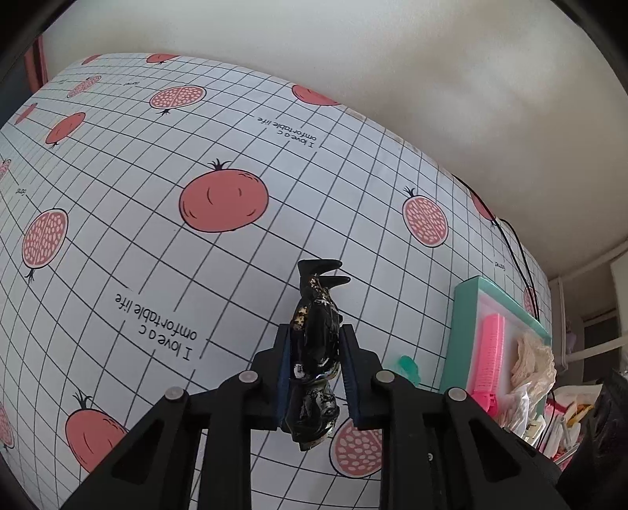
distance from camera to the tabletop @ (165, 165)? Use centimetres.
17.3

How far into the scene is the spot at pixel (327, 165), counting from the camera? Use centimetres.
22.3

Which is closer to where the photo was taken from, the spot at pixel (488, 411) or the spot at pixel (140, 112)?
spot at pixel (488, 411)

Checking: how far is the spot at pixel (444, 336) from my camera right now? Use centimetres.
18.7

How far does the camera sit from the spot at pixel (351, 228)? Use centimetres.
20.0

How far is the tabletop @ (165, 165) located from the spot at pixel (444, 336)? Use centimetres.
29.1

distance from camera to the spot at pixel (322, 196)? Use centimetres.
20.5

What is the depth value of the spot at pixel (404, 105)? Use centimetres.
30.4

